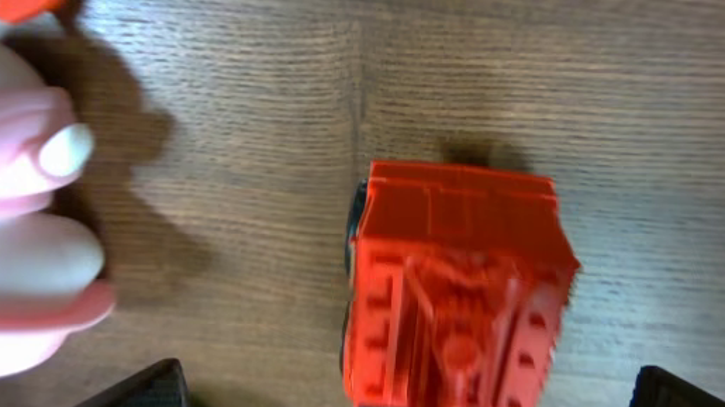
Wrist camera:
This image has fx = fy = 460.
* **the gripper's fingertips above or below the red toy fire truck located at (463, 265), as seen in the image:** below
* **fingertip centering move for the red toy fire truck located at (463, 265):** 9 millimeters to the right, 26 millimeters up
